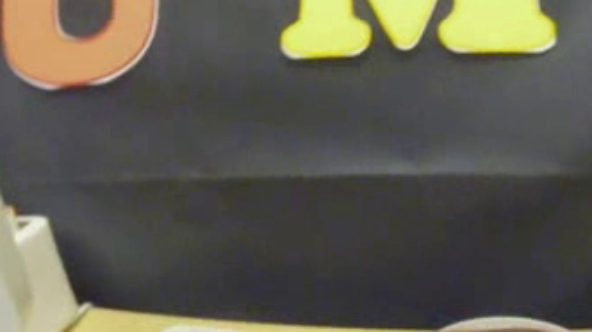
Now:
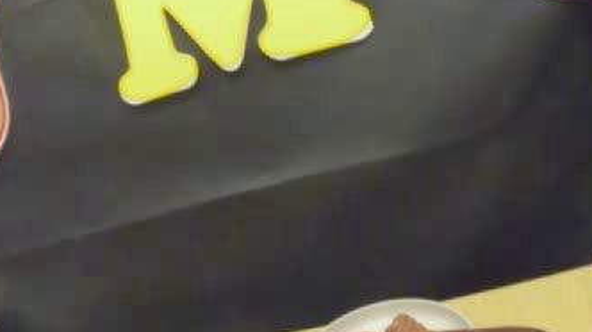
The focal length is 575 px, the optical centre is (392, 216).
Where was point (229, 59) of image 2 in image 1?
[404, 38]
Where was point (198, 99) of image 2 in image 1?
[361, 69]
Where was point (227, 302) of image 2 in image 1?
[322, 287]
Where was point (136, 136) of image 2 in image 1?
[283, 91]
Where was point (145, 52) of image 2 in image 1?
[320, 9]
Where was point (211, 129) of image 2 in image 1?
[364, 103]
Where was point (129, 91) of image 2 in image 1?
[291, 43]
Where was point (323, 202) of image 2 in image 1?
[460, 205]
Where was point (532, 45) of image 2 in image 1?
out of view
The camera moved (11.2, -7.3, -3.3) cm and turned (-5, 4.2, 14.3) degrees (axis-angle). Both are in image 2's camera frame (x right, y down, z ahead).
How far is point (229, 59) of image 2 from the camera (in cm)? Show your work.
In image 1: (404, 38)
Lens distortion: too large to triangulate
Estimated depth ≈ 70.8 cm
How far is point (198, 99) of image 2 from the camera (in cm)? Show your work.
In image 1: (361, 69)
Lens distortion: too large to triangulate
Estimated depth ≈ 72.2 cm
